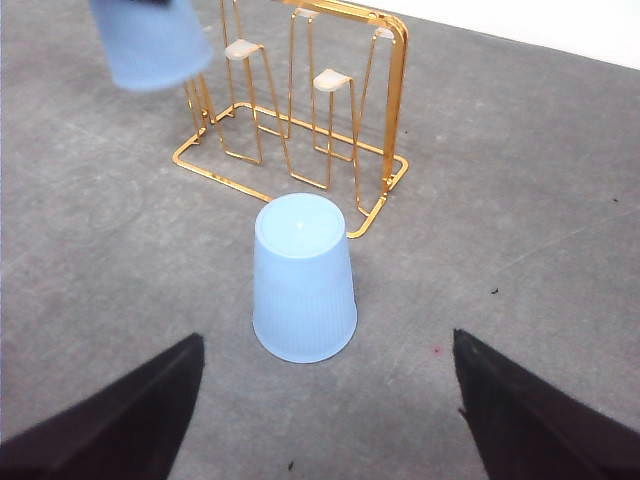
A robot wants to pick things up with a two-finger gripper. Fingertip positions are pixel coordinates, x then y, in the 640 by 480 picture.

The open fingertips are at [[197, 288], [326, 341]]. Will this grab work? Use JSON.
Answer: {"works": false, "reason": "misses"}

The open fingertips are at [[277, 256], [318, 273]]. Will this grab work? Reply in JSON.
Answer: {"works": false, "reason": "too_narrow"}

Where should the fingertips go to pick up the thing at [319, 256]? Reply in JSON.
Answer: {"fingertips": [[238, 270], [365, 262]]}

